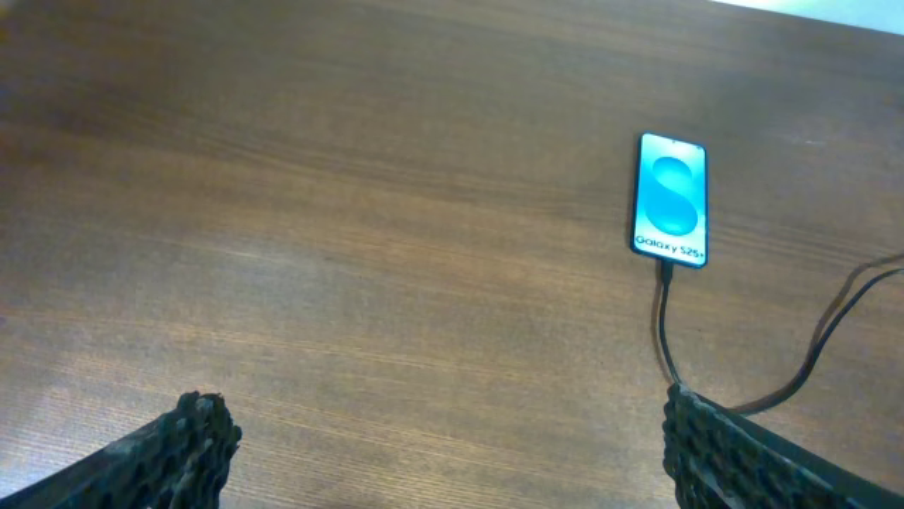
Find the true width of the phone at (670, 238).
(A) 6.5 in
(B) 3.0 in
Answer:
B
